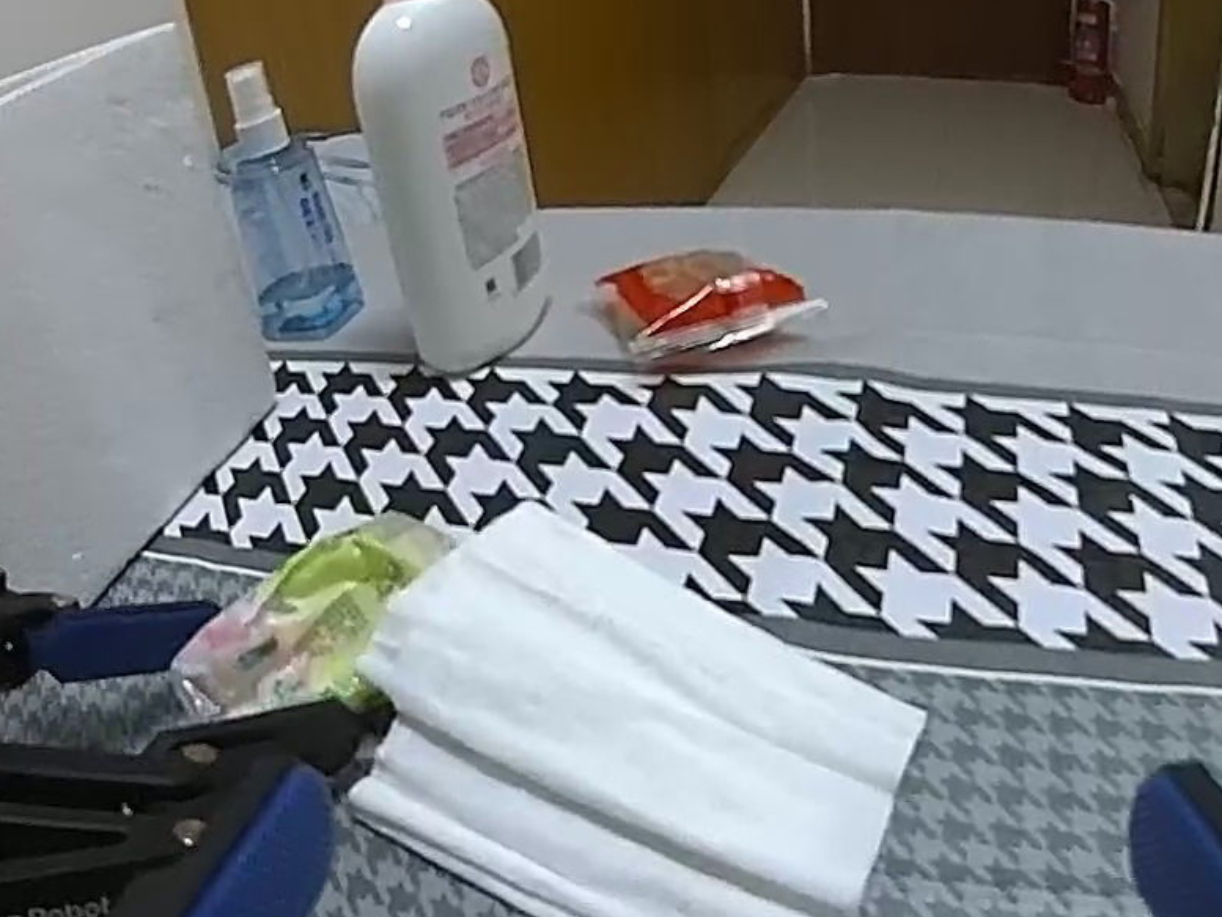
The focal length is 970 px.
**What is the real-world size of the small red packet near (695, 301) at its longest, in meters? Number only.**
0.074

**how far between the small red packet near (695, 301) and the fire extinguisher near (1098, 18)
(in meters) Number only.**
3.418

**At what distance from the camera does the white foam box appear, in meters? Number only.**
0.237

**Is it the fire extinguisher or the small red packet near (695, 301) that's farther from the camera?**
fire extinguisher

